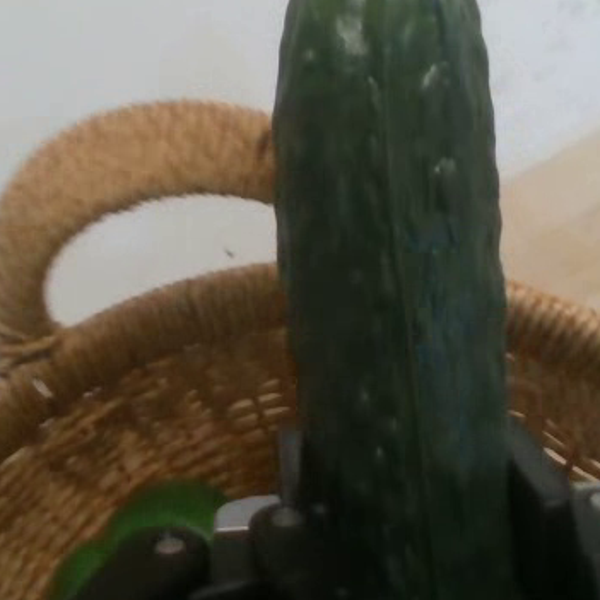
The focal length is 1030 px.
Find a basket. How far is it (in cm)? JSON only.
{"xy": [130, 341], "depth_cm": 26.9}
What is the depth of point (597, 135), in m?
0.334
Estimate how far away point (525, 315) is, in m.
0.229
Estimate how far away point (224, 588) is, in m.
0.132
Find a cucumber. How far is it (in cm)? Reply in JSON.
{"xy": [394, 272], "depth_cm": 14.3}
